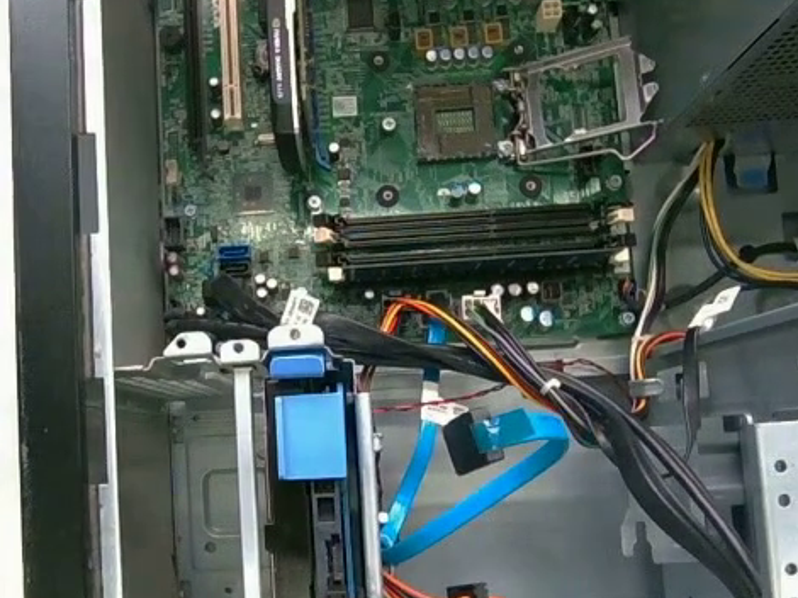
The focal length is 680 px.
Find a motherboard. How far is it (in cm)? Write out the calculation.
Location: (362, 129)
Edge pixels: (163, 161), (623, 161)
Apparent size = 623 - 163 = 460 px
Physical size ≈ 24.2 cm
Depth = focal length × physical size / apparent size = 680 × 24.2 / 460 = 35.8 cm
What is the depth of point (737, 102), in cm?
29.9
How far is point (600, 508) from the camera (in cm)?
35.7
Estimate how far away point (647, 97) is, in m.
0.325
